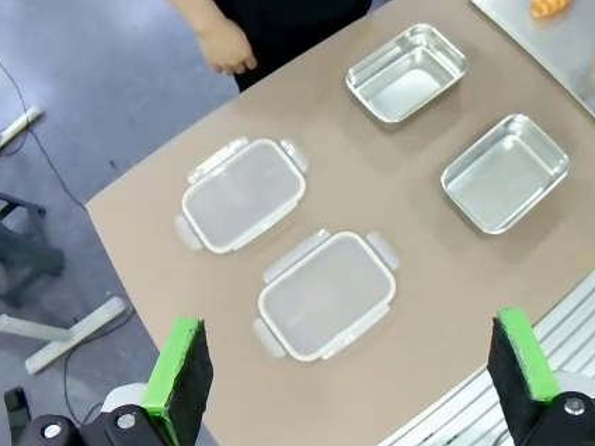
more distant of point x=117, y=255 / point x=463, y=355 = Point x=117, y=255
nearest pick (point x=539, y=160, point x=62, y=167) = Point x=539, y=160
point x=361, y=307 distance from point x=91, y=377 = 53.3 in
